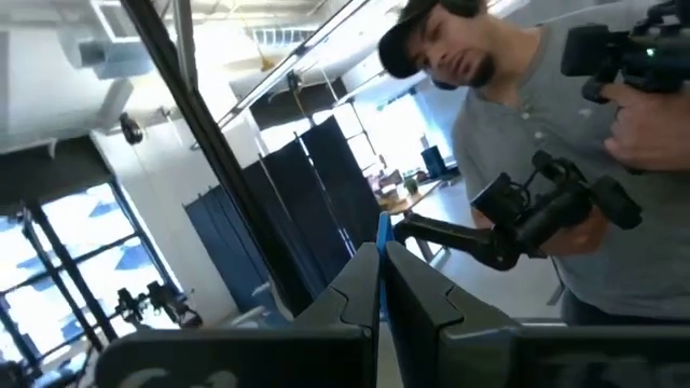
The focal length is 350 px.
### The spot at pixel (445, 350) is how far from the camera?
5.6 centimeters from the camera.

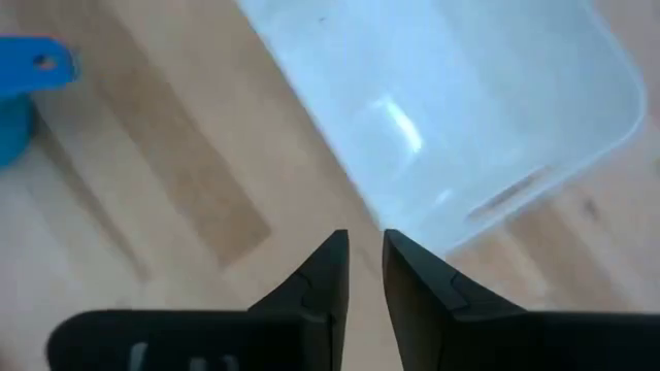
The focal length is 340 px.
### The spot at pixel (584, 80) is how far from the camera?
22.4 centimeters from the camera.

